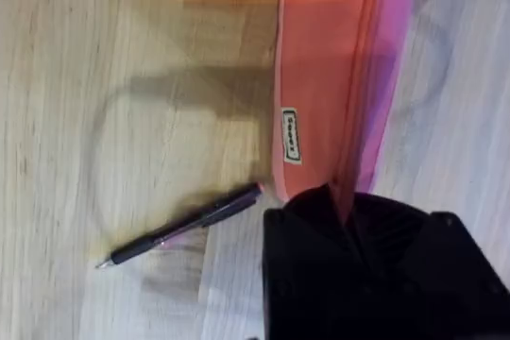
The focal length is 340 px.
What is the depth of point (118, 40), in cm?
25.5
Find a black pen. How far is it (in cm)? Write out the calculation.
Location: (239, 198)
Edge pixels: (101, 268), (262, 189)
Size in pixels = sqrt((262 - 101)^2 + (268 - 189)^2) = 179 px
Physical size ≈ 14.5 cm
Distance from the camera = focal length * physical size / size in pixels = 340 * 14.5 / 179 = 27.5 cm
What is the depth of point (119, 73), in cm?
25.8
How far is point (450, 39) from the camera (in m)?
0.26
